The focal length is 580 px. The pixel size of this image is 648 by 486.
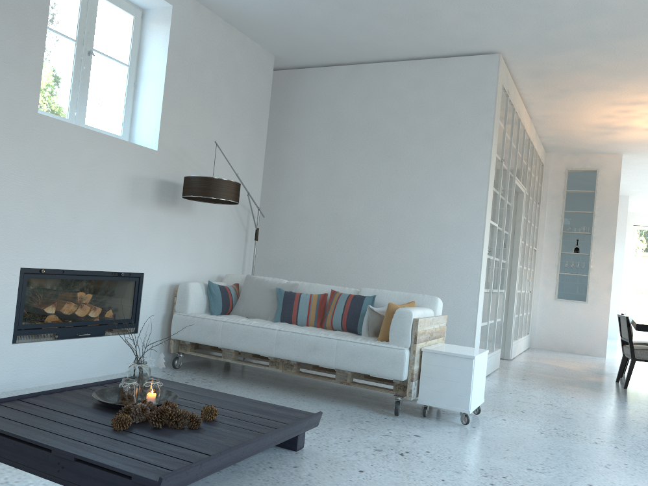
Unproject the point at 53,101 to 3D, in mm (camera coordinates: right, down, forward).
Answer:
(-1991, -1042, 4260)

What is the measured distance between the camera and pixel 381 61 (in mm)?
6132

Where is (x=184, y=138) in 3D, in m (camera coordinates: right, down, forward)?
(-1.23, -0.92, 5.08)

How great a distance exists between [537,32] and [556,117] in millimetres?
2696

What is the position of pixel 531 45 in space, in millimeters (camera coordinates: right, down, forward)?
(1922, -1834, 5350)

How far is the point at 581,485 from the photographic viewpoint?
298cm

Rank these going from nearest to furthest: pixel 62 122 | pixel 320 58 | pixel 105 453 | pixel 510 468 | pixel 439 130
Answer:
pixel 105 453, pixel 510 468, pixel 62 122, pixel 439 130, pixel 320 58

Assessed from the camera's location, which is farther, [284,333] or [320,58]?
[320,58]

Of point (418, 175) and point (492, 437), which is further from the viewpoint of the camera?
point (418, 175)

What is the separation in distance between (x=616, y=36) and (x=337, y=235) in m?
3.15

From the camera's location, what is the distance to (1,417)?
8.39 ft

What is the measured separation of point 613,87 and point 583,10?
6.38 feet

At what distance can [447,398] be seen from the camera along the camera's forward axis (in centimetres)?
400

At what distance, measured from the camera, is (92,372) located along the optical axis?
4.34 metres

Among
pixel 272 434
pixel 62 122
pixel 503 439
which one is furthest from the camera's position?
pixel 62 122

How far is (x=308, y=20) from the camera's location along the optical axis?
529cm

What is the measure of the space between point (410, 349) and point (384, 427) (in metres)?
0.61

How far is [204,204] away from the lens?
17.7ft

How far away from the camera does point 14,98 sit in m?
3.65

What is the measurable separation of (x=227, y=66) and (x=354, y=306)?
265cm

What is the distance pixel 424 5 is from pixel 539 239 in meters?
5.76

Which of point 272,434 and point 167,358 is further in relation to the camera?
point 167,358

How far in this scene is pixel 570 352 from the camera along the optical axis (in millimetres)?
9233
